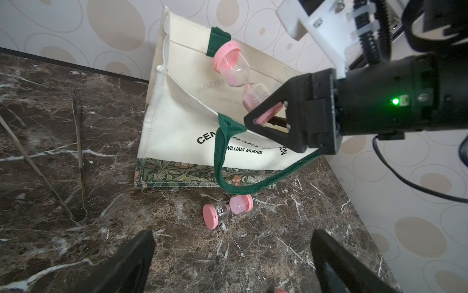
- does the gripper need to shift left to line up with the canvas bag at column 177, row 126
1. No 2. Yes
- 2.
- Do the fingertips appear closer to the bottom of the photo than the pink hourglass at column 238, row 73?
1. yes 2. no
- 1.
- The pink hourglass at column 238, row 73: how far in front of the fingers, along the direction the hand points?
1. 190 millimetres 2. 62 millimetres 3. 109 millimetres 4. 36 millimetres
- 1.
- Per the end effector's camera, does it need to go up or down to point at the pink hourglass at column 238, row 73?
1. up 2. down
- 1.
